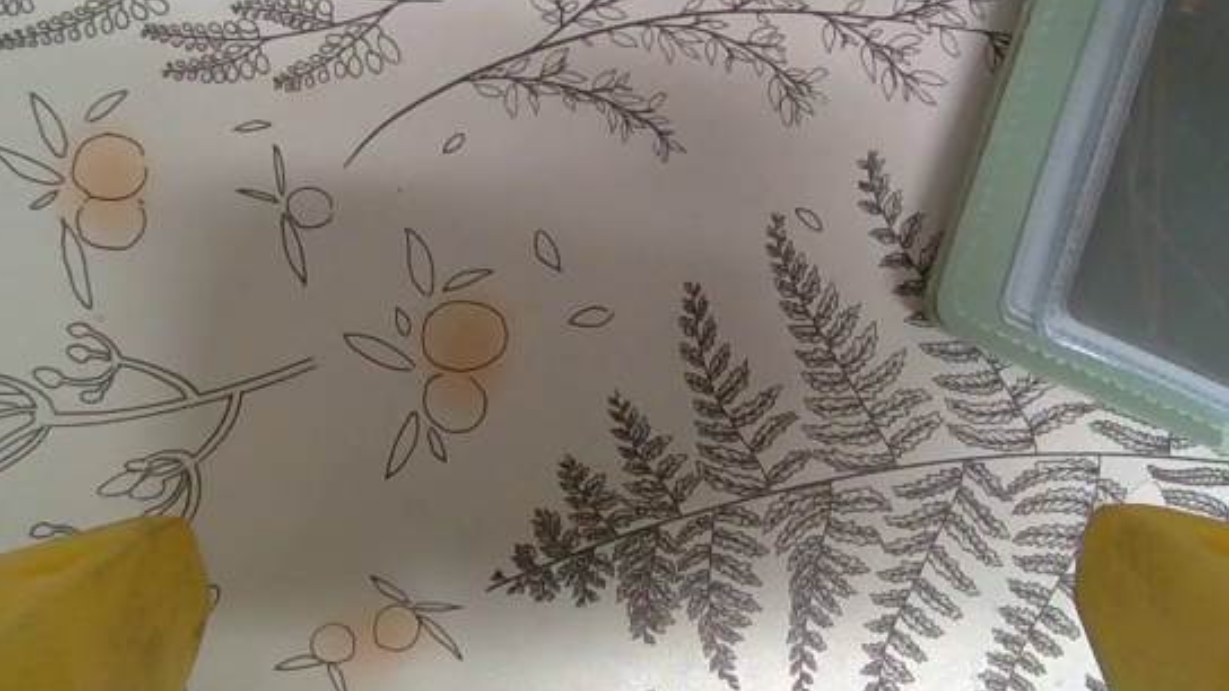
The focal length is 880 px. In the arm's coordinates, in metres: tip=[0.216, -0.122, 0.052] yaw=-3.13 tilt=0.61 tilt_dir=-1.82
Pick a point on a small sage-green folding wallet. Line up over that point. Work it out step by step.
Small sage-green folding wallet: at (1144, 240)
Going straight down, the gripper lands at: (589, 492)
Error right in the image ~ 0.091 m
Error up in the image ~ 0.037 m
Image right, in the arm's axes = (cos(yaw), sin(yaw)) = (cos(-3.13), sin(-3.13)) = (-1.000, -0.012)
Image up, in the arm's axes = (-sin(yaw), cos(yaw)) = (0.012, -1.000)
Move = error right * image right + error up * image up = 0.091 * (-1.000, -0.012) + 0.037 * (0.012, -1.000) = (-0.091, -0.038) m
Goal = tip + move = (0.216, -0.122) + (-0.091, -0.038) = (0.125, -0.160) m
Distance to move = sqrt((-0.091)**2 + (-0.038)**2) = 0.099 m
Lined up before moving (within 0.02 m)? 0.099 >= 0.02, so no
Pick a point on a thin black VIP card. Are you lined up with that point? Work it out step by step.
Thin black VIP card: at (1209, 256)
Going straight down, the gripper lands at: (589, 492)
Error right in the image ~ 0.102 m
Error up in the image ~ 0.035 m
Image right, in the arm's axes = (cos(yaw), sin(yaw)) = (cos(-3.13), sin(-3.13)) = (-1.000, -0.012)
Image up, in the arm's axes = (-sin(yaw), cos(yaw)) = (0.012, -1.000)
Move = error right * image right + error up * image up = 0.102 * (-1.000, -0.012) + 0.035 * (0.012, -1.000) = (-0.102, -0.036) m
Goal = tip + move = (0.216, -0.122) + (-0.102, -0.036) = (0.114, -0.158) m
Distance to move = sqrt((-0.102)**2 + (-0.036)**2) = 0.108 m
Lined up (within 0.02 m)? 0.108 >= 0.02, so no
